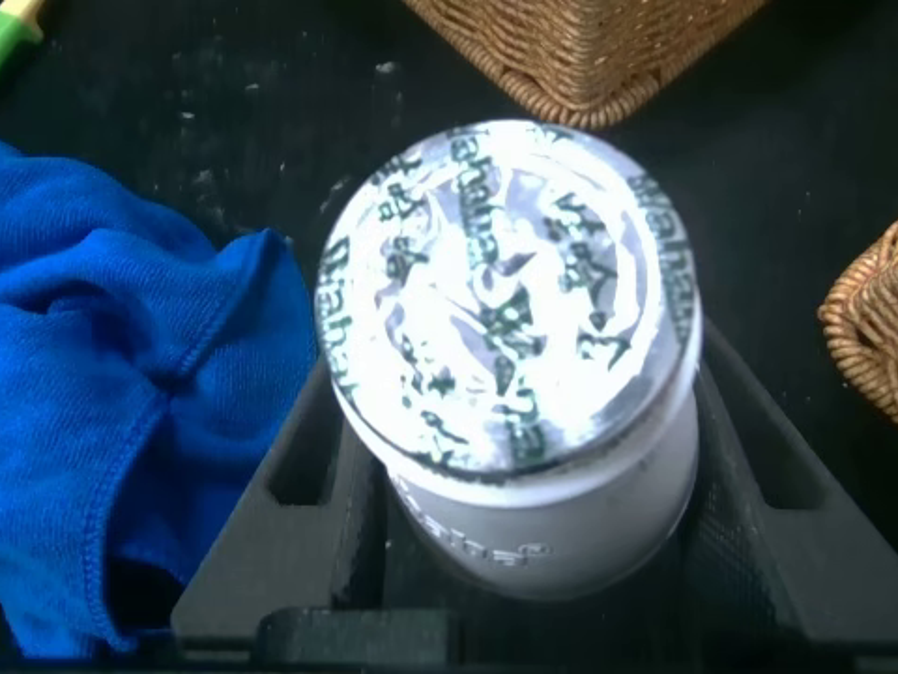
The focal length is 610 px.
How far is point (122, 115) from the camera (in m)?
0.242
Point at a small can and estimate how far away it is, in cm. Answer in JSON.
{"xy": [507, 306], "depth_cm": 6.4}
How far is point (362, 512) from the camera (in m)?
0.079
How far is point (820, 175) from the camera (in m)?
0.202
